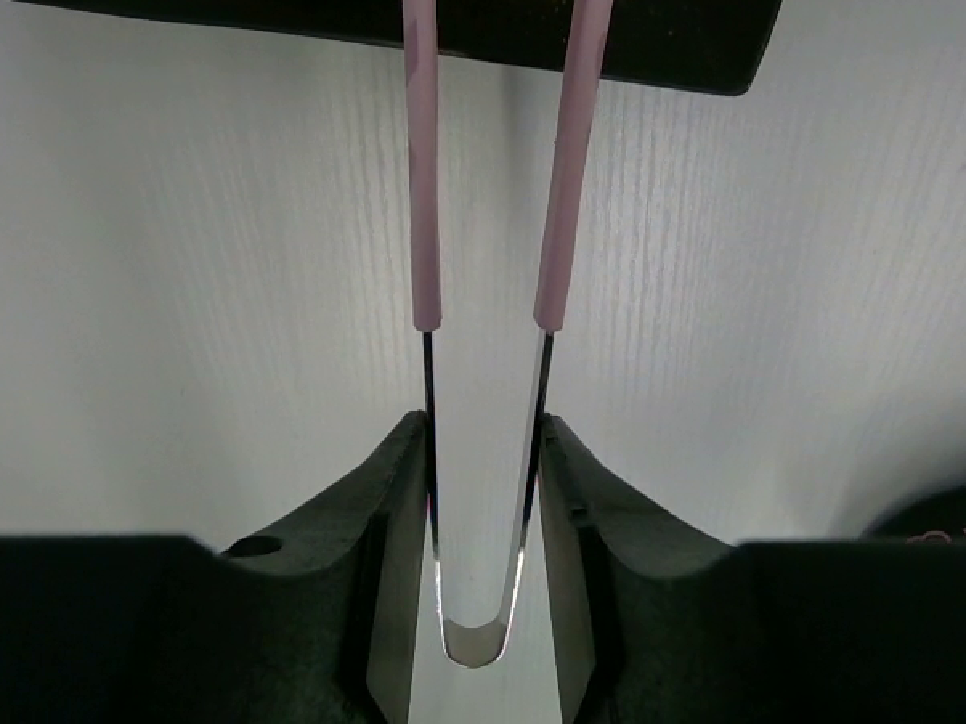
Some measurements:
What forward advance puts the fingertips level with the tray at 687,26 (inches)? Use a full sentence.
Counting only the direction the gripper points, the tray at 687,26 is ahead of the jaw tips by 3.2 inches.
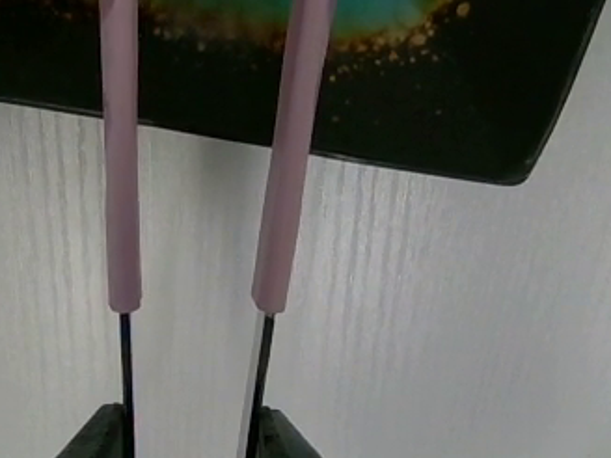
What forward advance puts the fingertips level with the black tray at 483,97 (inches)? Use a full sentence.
Counting only the direction the gripper points, the black tray at 483,97 is ahead of the jaw tips by 2.2 inches.
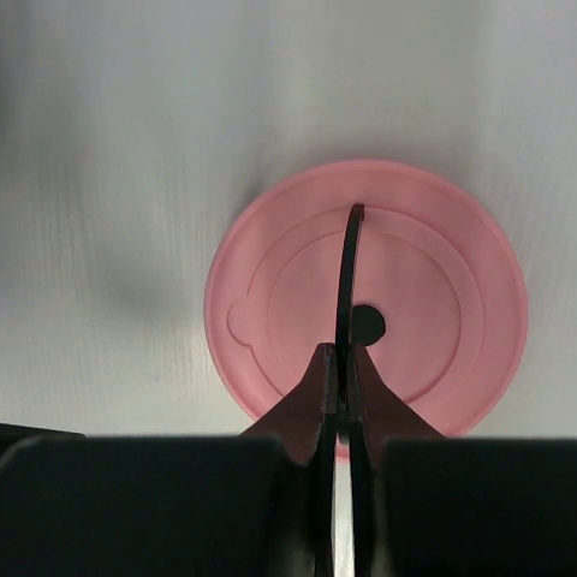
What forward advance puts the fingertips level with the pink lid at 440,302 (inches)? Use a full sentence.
Counting only the direction the gripper points, the pink lid at 440,302 is ahead of the jaw tips by 1.3 inches.
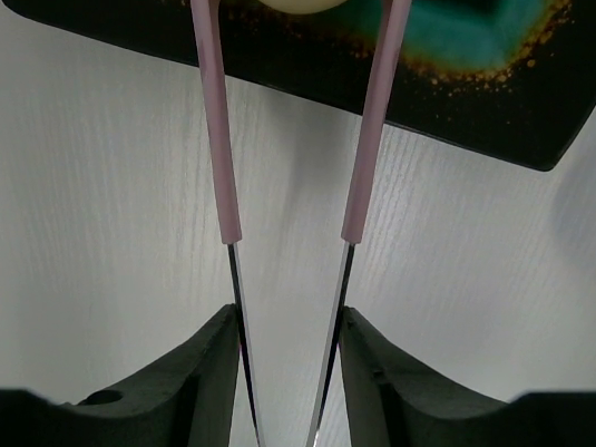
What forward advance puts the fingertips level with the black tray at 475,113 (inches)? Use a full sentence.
Counting only the direction the gripper points, the black tray at 475,113 is ahead of the jaw tips by 2.4 inches.
